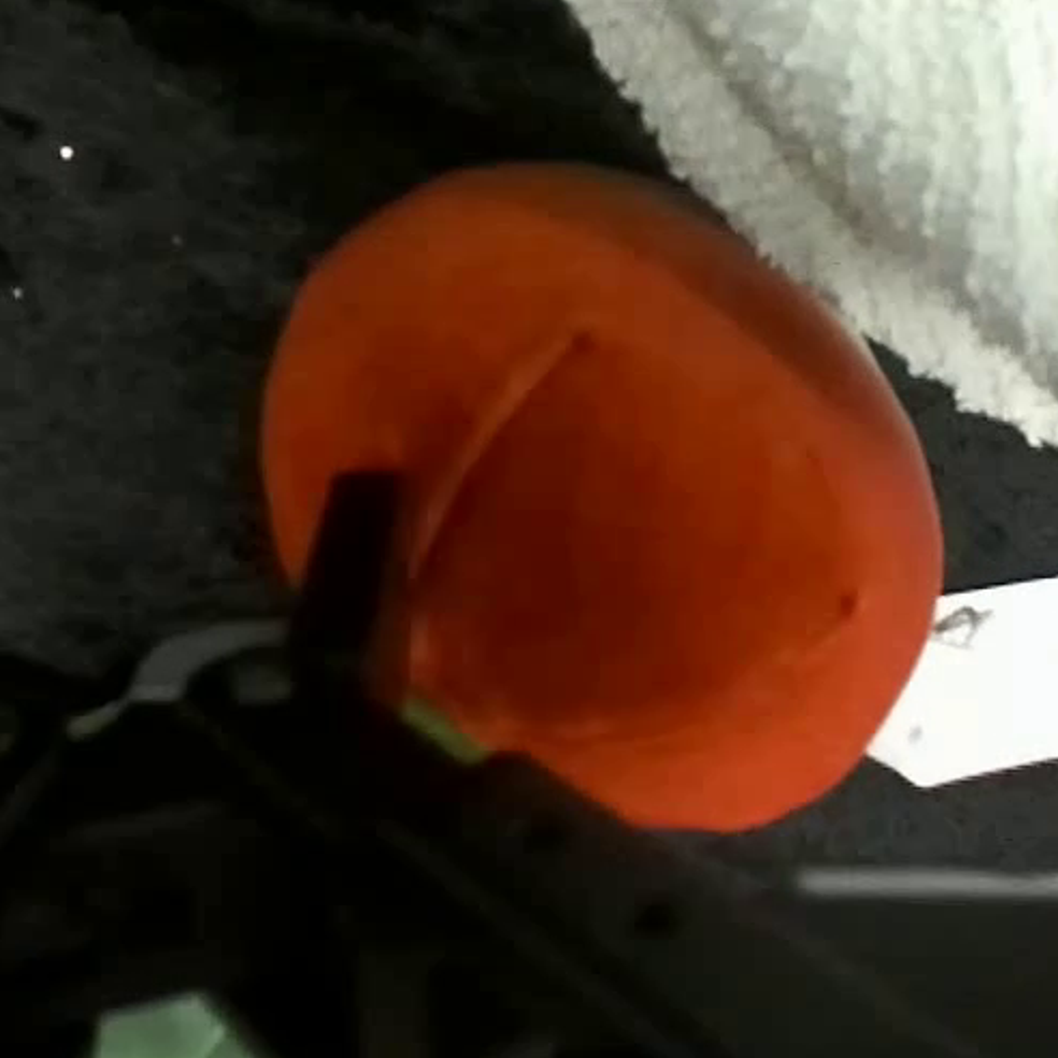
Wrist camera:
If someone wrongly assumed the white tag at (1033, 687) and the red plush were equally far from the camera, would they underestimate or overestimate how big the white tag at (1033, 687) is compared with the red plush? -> underestimate
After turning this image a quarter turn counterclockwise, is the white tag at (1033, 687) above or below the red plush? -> above
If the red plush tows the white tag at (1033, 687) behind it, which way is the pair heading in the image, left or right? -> left
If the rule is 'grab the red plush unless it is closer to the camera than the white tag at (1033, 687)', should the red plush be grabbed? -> no
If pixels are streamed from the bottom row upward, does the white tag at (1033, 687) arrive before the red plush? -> yes
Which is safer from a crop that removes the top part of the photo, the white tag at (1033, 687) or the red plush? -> the white tag
